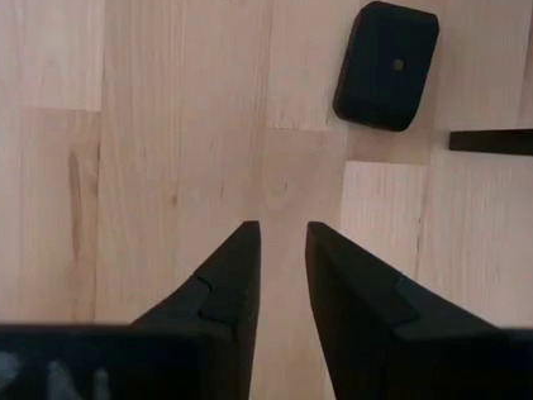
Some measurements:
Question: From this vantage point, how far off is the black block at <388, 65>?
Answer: Roughly 20.5 cm from the viewpoint.

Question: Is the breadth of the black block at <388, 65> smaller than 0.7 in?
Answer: no

